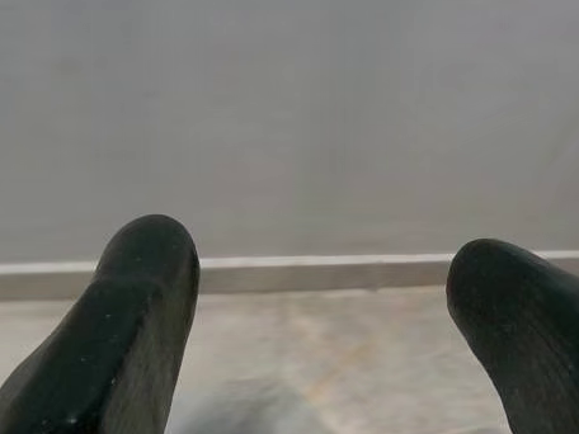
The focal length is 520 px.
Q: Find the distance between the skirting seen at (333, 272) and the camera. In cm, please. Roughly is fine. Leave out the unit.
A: 92
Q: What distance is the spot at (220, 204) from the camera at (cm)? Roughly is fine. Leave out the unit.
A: 78
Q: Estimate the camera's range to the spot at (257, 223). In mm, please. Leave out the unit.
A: 814
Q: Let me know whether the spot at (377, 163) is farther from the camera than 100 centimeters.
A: Nope.
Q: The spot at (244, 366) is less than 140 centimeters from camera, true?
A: Yep.
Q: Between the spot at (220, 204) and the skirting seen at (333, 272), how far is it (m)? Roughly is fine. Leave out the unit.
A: 0.26
